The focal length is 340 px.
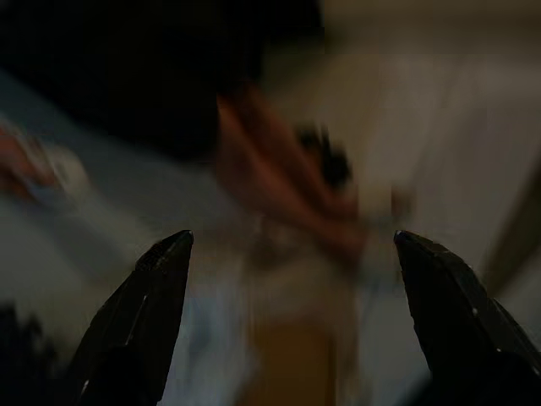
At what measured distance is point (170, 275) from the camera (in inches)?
3.59

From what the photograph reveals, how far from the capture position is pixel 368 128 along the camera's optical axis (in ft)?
2.99

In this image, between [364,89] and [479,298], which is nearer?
[479,298]

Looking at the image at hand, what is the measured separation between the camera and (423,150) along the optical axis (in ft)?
2.92

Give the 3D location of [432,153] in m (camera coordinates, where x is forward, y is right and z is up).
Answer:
(0.887, 0.425, 0.138)

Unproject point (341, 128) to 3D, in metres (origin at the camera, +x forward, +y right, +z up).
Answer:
(0.912, 0.189, 0.207)

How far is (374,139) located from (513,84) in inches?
15.32

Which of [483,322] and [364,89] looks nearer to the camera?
[483,322]

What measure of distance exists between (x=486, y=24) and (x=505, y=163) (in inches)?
15.68

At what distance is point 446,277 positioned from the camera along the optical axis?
0.08 metres

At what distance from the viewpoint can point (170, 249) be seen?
99 mm

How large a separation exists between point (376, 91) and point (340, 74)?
0.366 feet

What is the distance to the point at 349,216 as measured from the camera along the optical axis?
0.82 metres

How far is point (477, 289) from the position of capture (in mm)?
79

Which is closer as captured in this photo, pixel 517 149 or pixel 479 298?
pixel 479 298

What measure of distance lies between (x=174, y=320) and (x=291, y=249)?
776 millimetres

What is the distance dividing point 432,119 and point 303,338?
0.66 meters

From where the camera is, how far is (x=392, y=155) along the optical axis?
0.89m

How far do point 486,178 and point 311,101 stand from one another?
495 millimetres

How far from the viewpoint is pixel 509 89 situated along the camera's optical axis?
0.88 m

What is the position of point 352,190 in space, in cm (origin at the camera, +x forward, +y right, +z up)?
(89.2, 21.6, 4.0)
